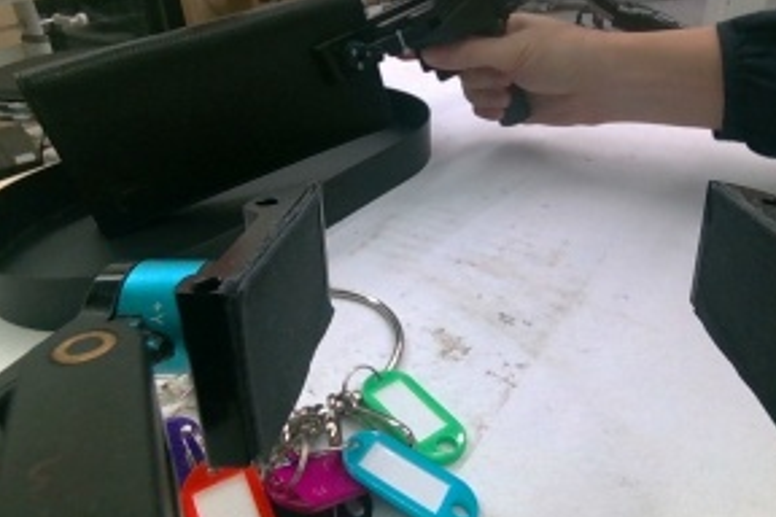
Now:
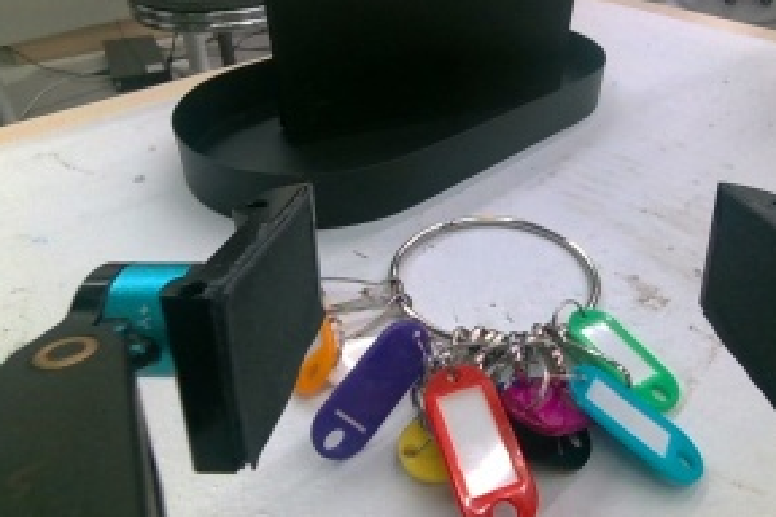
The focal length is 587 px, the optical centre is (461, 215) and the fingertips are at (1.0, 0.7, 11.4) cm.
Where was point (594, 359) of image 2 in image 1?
[380, 422]
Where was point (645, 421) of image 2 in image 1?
[423, 477]
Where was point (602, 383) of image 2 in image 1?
[382, 446]
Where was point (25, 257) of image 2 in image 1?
out of view
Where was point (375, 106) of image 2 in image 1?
[192, 188]
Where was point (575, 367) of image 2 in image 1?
[351, 435]
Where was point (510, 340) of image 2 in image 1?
[296, 417]
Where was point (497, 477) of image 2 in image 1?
out of view
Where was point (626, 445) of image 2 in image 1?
[397, 507]
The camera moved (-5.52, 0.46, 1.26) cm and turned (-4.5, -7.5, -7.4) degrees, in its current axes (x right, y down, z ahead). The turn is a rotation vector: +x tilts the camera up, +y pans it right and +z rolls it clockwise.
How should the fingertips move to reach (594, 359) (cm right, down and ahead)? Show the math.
In image 1: (380, 422)
Lens distortion: small
Without the rotation = (380, 422) rotated by (4.5, 7.5, 7.4) degrees = (436, 363)
Disparity in x = 436 - 594 = -158 px
Pixels from centre = 436 - 461 = -25 px
Depth = (focal length * move right - pixels from centre * move ahead) / disparity = (587 * (-5.52) - (-25) * 1.26) / (-158) = (-3240.24 - (-31.5)) / (-158) = -3208.74 / (-158) = 20.3 cm
Right of the camera = (x - centre x) * depth / focal length = (594 - 461) * 20.3 / 587 = 4.6 cm
Down from the camera = (y - centre y) * depth / focal length = (359 - 215) * 20.3 / 587 = 5.0 cm
Offset = (right, down, depth) - fingertips = (4.6, 5.0, 20.3) - (1.0, 0.7, 11.4) = (3.6, 4.3, 8.9) cm
Would closing now pinch that exact spot? no
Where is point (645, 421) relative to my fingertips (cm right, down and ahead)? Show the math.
In image 1: (423, 477)
Lens distortion: small
Without the rotation = (423, 477) rotated by (4.5, 7.5, 7.4) degrees = (470, 421)
Disparity in x = 470 - 645 = -175 px
Pixels from centre = 470 - 461 = 9 px
Depth = (focal length * move right - pixels from centre * move ahead) / disparity = (587 * (-5.52) - 9 * 1.26) / (-175) = (-3240.24 - 11.34) / (-175) = -3251.58 / (-175) = 18.6 cm
Right of the camera = (x - centre x) * depth / focal length = (645 - 461) * 18.6 / 587 = 5.8 cm
Down from the camera = (y - centre y) * depth / focal length = (421 - 215) * 18.6 / 587 = 6.5 cm
Offset = (right, down, depth) - fingertips = (5.8, 6.5, 18.6) - (1.0, 0.7, 11.4) = (4.8, 5.8, 7.2) cm
Would closing now pinch that exact spot? no
